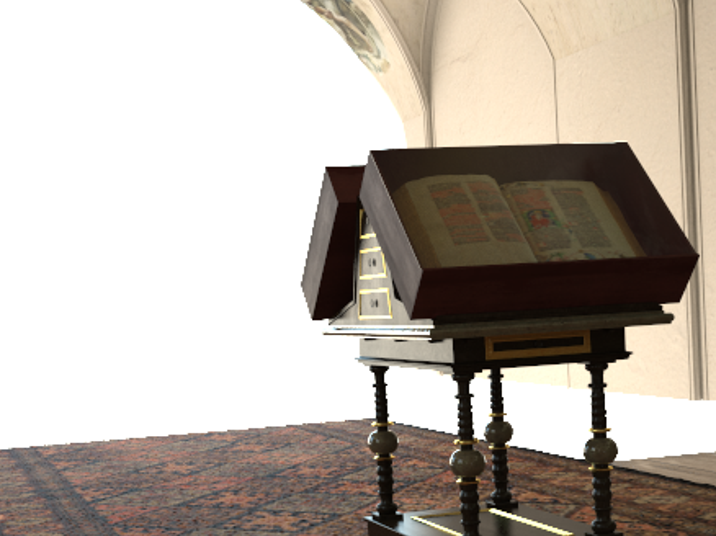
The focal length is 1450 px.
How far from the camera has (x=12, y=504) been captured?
1004 cm

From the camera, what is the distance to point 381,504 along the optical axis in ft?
24.0

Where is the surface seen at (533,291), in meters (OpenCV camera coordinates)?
(0.73, 0.10, 6.06)

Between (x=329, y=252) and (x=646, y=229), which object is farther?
(x=329, y=252)

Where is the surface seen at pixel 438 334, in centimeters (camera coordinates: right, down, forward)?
(33, 27, 595)

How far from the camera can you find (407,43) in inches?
906

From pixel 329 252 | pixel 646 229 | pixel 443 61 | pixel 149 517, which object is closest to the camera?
pixel 646 229

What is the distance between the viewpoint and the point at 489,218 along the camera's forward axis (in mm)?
6160

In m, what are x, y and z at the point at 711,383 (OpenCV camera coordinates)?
(3.80, 1.24, 15.57)

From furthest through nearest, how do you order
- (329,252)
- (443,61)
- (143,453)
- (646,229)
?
(443,61), (143,453), (329,252), (646,229)

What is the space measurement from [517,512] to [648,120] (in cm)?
1002

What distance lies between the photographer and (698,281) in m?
15.8

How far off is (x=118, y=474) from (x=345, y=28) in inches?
550

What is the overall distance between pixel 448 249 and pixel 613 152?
1.16 m

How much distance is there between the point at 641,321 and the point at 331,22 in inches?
738

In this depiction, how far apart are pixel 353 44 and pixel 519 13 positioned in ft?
16.4

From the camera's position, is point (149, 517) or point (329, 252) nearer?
point (329, 252)

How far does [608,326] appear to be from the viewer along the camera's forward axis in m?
6.19

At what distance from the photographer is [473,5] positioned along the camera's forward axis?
21530mm

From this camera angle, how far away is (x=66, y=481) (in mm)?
11264

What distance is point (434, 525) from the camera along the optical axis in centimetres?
696

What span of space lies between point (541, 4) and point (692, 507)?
11.3 meters
